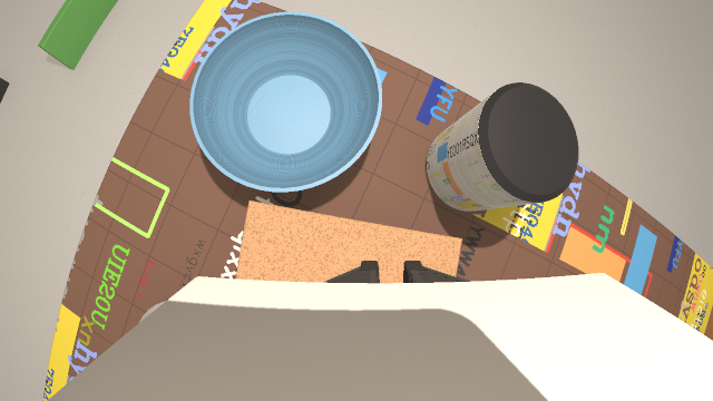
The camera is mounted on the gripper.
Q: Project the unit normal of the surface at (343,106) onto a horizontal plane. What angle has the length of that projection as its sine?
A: about 45 degrees
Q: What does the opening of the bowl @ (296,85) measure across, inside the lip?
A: about 13.1 centimetres
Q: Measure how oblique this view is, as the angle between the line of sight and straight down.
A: about 8 degrees
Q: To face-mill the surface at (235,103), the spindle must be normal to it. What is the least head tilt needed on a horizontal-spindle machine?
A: about 46 degrees
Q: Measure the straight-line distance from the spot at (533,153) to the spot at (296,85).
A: about 19.0 centimetres
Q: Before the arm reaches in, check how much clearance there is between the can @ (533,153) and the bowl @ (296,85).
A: about 5.0 centimetres
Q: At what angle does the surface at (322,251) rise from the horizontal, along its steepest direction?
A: about 0 degrees
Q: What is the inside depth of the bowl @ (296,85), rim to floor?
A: about 4.4 centimetres
